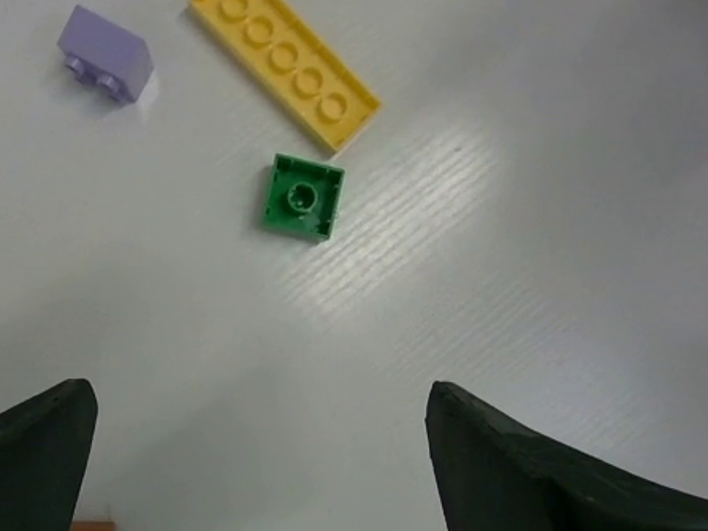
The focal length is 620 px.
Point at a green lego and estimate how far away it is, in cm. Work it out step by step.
Location: (303, 194)
Endpoints: (295, 233), (310, 162)
Span in the image = √((310 − 295)² + (233 − 162)²) = 73 px
Real span ≈ 3.3 cm
Distance from the camera = focal length × real span ÷ span in the image = 620 × 3.3 ÷ 73 = 28.0 cm
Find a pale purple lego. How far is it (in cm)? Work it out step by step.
Location: (106, 56)
Endpoints: (62, 34), (148, 79)
Span in the image = √((148 − 62)² + (79 − 34)²) = 97 px
Real span ≈ 3.9 cm
Distance from the camera = focal length × real span ÷ span in the image = 620 × 3.9 ÷ 97 = 24.9 cm
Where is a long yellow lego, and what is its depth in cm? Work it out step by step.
Location: (239, 8)
Endpoints: (258, 79), (310, 29)
Span in the image = √((310 − 258)² + (79 − 29)²) = 72 px
Real span ≈ 3.3 cm
Distance from the camera = focal length × real span ÷ span in the image = 620 × 3.3 ÷ 72 = 28.4 cm
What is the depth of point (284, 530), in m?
0.30
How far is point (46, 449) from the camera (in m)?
0.12
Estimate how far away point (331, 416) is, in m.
0.30
